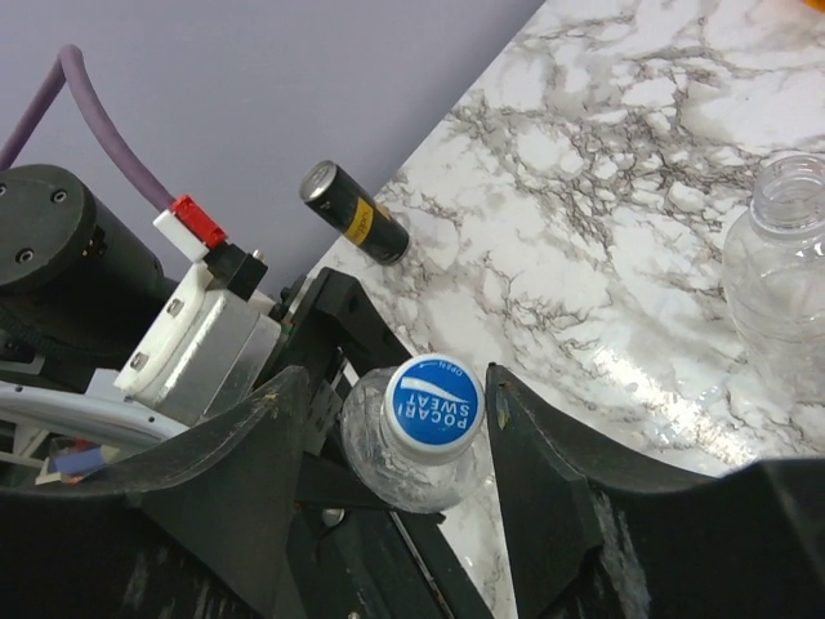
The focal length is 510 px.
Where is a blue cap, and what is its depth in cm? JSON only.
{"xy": [433, 400], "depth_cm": 14.6}
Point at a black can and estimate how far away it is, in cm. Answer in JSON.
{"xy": [330, 192], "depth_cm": 54.1}
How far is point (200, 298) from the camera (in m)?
0.161
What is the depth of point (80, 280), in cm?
19.2
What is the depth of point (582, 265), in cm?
48.2
